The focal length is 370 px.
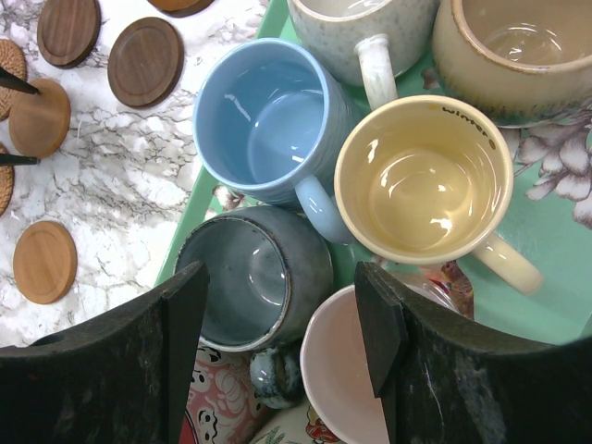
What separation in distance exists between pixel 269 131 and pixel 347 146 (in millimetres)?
128

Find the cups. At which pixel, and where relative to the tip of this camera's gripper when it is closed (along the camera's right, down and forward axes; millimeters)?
(264, 120), offset (-20, -101, 143)

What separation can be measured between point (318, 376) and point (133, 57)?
344mm

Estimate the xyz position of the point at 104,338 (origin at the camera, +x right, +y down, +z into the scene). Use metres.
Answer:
(-0.040, 0.023, 0.074)

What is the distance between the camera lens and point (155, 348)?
92mm

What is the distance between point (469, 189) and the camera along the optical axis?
0.24 m

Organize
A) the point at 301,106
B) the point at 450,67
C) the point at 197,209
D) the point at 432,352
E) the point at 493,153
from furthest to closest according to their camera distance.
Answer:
the point at 197,209, the point at 301,106, the point at 450,67, the point at 493,153, the point at 432,352

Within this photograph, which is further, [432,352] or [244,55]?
[244,55]

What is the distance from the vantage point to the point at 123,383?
75 mm

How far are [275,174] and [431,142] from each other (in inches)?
4.89

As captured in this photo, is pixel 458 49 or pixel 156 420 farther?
pixel 458 49

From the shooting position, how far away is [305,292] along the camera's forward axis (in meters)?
0.21

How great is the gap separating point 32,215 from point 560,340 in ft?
1.67

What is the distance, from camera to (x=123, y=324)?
0.274 ft

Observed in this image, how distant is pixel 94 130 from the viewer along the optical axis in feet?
1.25

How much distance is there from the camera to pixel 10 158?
1.190ft

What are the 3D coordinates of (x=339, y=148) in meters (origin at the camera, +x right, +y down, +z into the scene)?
(0.024, -0.044, 0.213)

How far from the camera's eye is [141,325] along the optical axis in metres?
0.09
